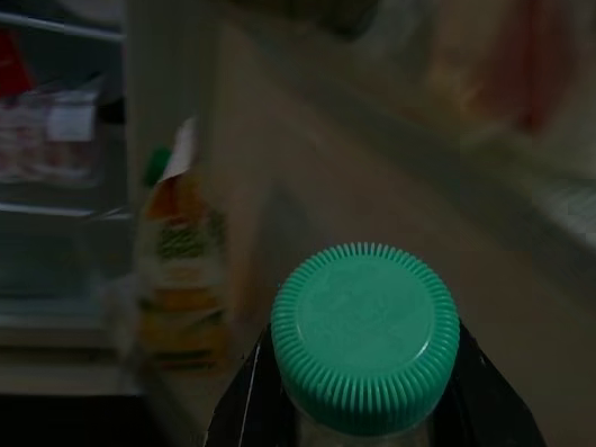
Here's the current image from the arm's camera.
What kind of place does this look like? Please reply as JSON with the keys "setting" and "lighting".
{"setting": "an open fridge with food on its shelves", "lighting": "dim"}
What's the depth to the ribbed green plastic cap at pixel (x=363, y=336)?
Approx. 70 millimeters.
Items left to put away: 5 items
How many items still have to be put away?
There are 5 items left to put away.
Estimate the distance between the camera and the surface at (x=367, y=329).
Approx. 71 millimeters.
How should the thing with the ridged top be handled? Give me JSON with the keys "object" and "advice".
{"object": "green ribbed cap", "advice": "Grip it firmly around its ridged side, keep it upright, and avoid twisting it unless you mean to open it."}
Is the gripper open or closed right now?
Closed around an object.
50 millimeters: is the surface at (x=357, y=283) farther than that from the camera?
Yes.
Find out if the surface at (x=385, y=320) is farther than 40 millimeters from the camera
Yes.
